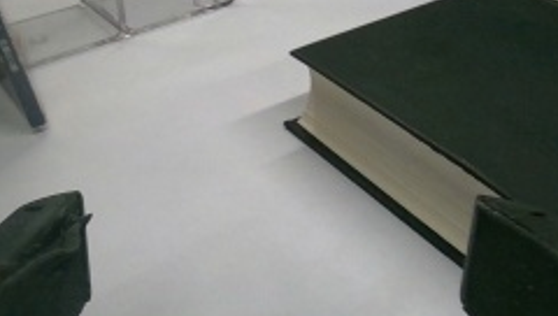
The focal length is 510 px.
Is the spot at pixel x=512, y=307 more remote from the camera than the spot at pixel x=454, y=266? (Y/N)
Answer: N.
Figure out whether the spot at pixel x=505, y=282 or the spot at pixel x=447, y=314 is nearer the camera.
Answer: The spot at pixel x=505, y=282.
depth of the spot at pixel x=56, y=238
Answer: 0.080 metres.
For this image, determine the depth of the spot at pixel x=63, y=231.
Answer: 0.082 metres.
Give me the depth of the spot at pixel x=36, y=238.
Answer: 0.072 metres.
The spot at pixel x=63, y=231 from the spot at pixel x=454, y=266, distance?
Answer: 0.202 metres.
